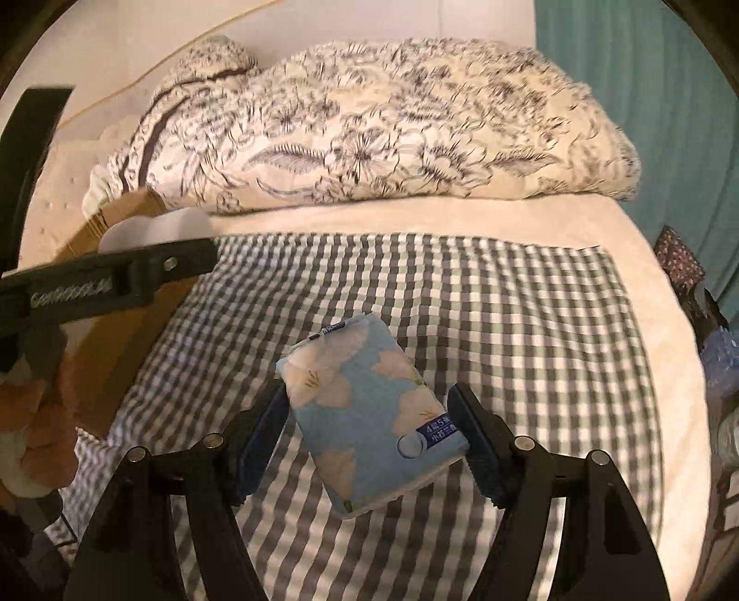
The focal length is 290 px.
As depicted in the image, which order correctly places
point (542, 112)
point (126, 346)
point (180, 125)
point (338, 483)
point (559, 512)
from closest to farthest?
point (338, 483) < point (559, 512) < point (126, 346) < point (542, 112) < point (180, 125)

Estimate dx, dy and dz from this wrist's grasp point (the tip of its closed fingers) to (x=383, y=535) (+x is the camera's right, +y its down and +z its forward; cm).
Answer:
(0.8, 11.2, 1.6)

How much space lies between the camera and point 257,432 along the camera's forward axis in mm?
79

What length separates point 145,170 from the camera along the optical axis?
0.392 meters

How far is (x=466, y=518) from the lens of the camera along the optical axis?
0.144 m

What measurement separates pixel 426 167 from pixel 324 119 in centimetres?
17.1

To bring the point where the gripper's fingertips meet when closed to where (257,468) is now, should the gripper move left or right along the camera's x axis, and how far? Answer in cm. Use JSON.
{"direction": "left", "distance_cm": 3.6}

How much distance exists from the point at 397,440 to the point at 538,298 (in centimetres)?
22.5

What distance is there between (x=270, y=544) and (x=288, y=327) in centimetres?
19.9

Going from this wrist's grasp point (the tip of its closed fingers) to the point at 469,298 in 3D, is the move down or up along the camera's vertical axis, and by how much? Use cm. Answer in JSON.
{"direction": "up", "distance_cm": 4.7}

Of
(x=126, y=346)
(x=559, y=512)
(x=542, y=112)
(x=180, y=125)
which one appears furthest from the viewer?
(x=180, y=125)

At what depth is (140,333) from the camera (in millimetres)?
255

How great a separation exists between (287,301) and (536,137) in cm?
42.3

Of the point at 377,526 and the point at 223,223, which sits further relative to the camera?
the point at 223,223

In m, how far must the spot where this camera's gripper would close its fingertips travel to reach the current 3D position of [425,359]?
0.110

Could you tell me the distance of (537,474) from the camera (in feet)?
0.190

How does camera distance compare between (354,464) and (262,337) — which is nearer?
(354,464)

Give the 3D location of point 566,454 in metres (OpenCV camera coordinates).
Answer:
(0.144, 0.105, 0.152)

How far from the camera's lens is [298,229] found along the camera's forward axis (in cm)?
38.2

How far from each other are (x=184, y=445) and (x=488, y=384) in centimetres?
26.7

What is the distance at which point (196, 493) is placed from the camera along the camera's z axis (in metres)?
0.050

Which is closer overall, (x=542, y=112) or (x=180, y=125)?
(x=542, y=112)

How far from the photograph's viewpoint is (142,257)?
0.268 feet

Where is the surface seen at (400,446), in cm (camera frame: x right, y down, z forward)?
(1.0, 4.6, 8.9)

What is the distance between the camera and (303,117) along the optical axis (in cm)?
35.4

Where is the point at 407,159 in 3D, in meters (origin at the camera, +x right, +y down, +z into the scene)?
(0.051, -0.204, 0.345)

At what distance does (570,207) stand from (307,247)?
1.312ft
